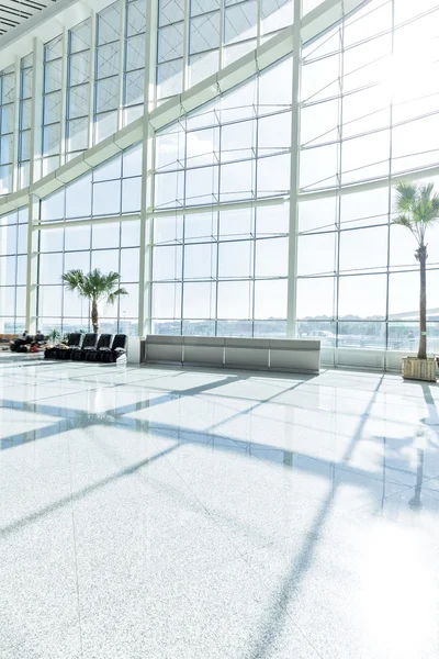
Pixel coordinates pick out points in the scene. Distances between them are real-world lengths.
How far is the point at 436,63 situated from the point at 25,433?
15278 mm

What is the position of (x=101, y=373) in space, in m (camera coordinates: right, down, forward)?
(-3.30, 1.24, 12.31)

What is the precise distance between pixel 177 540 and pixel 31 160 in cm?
2333

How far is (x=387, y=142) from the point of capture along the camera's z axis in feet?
46.7

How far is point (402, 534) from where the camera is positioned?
277 centimetres

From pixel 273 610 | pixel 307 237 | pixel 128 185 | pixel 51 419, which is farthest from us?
pixel 128 185

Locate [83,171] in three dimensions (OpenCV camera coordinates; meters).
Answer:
(-6.47, -7.52, 21.05)

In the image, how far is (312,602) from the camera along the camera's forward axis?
2076 millimetres

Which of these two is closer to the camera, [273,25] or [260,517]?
[260,517]

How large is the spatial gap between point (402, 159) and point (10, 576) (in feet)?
49.0

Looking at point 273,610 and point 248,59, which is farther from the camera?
point 248,59

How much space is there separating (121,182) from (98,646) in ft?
66.2

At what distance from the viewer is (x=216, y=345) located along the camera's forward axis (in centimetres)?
1456

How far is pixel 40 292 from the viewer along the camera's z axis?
72.4ft

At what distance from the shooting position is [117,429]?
5.56 m

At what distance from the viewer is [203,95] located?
1747 centimetres

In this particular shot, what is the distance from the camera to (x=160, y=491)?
3492 mm

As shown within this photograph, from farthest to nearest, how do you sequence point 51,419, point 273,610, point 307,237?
point 307,237 > point 51,419 > point 273,610

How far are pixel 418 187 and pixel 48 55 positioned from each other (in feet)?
64.9

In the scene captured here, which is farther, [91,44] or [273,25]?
[91,44]

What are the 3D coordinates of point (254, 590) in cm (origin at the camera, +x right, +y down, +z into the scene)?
(17, 128, 216)

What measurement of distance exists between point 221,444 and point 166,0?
802 inches

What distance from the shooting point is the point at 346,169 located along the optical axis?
15.1m
